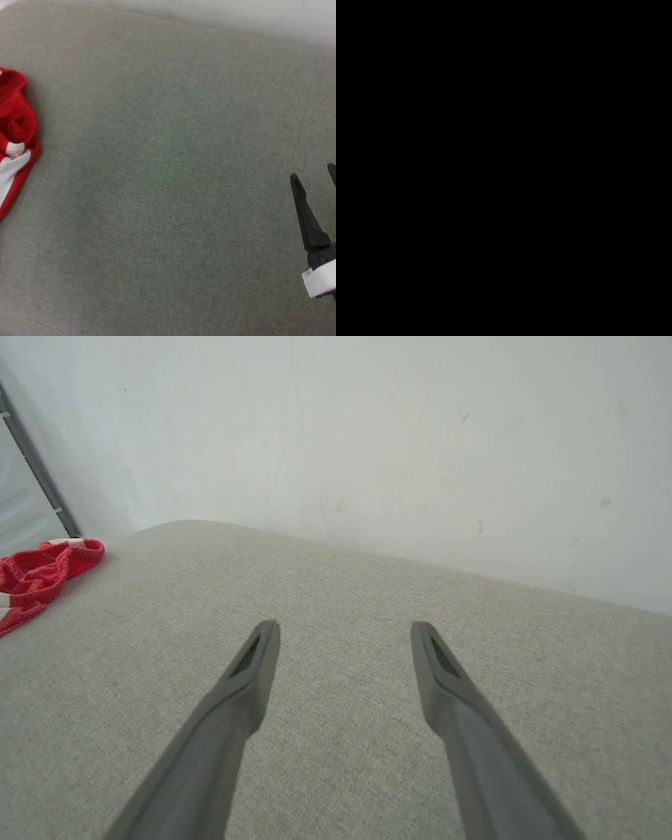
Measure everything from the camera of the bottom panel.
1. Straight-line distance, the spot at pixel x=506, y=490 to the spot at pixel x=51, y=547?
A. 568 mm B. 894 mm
A.
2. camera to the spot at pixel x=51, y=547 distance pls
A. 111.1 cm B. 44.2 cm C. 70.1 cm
B.
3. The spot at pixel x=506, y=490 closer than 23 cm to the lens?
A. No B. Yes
A.
